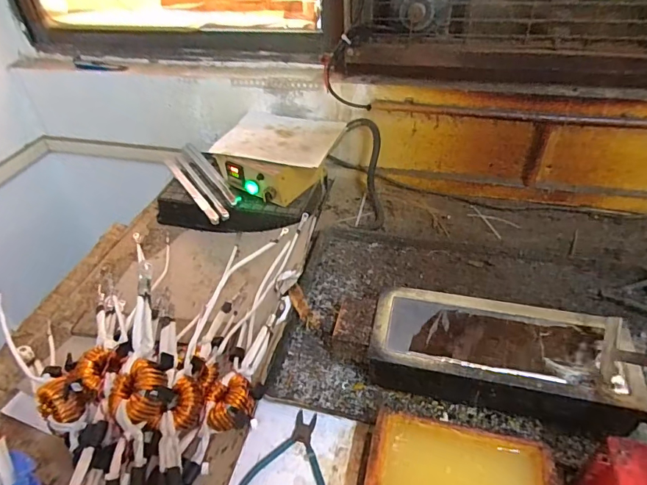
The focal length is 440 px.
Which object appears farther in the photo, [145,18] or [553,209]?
[145,18]

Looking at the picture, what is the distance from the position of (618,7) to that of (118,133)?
1295 millimetres

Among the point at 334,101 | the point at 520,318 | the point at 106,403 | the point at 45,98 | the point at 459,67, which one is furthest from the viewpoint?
the point at 45,98

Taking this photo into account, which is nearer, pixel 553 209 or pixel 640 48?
pixel 640 48

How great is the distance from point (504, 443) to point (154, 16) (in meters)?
1.18

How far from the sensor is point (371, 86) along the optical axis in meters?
0.96

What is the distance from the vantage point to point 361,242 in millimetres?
900

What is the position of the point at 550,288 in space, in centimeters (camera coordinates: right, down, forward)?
(40.6, 8.2, 78.9)

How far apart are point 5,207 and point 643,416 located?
1.51 meters

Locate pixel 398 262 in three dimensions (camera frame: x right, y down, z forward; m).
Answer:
(0.146, 0.040, 0.856)

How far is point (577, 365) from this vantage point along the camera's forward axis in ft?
1.87

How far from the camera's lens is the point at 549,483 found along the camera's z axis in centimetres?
48.5

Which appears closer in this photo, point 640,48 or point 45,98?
point 640,48

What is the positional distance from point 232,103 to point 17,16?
2.211 feet

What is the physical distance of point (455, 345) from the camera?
1.977 ft

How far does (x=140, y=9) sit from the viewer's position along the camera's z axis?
108.1 centimetres

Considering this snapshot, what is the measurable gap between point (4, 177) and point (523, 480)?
4.496 feet

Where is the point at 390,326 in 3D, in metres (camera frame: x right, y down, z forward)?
(0.098, 0.123, 0.637)

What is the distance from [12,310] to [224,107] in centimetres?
105.7

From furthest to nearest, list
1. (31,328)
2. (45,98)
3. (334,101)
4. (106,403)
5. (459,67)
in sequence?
(45,98), (334,101), (459,67), (31,328), (106,403)

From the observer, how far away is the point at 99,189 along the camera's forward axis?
5.154 feet

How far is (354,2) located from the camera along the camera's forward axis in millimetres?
863

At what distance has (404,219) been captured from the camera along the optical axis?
3.217 feet
